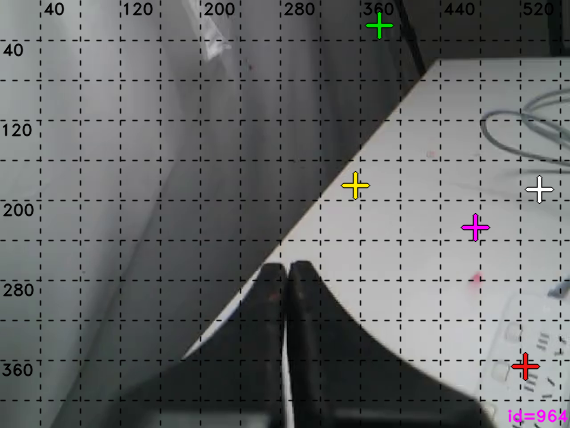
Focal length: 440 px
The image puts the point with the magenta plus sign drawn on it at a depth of 0.560 m.
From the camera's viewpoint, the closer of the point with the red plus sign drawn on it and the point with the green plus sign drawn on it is the point with the red plus sign drawn on it.
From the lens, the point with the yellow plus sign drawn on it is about 0.718 m away.
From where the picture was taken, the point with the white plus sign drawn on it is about 0.560 m away.
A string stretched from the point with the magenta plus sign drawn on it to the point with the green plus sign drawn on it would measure 0.800 m.
